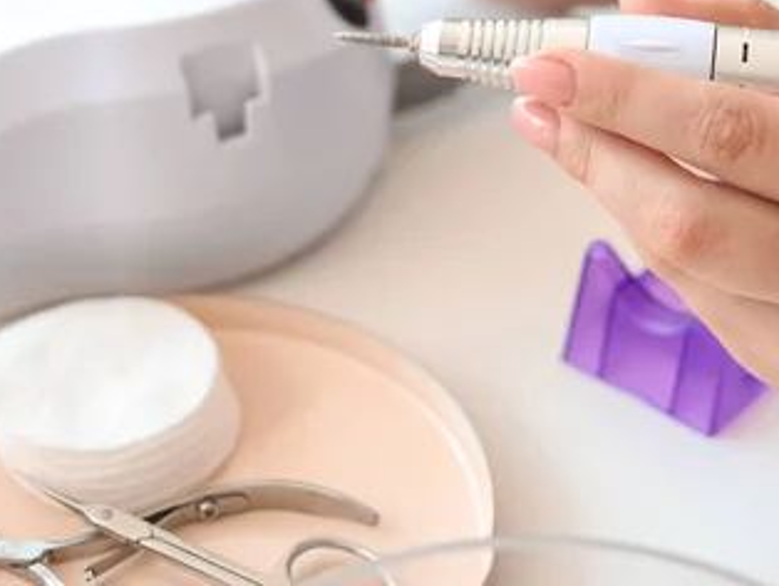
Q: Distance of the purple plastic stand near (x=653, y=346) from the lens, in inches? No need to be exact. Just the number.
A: 27
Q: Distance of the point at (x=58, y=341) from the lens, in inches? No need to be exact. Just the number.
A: 26
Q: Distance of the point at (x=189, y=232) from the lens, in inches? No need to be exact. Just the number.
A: 28
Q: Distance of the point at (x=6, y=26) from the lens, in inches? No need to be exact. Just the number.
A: 27
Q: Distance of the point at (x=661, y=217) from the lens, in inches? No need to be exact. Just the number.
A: 24
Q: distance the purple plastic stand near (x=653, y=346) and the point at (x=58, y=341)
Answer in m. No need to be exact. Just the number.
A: 0.15
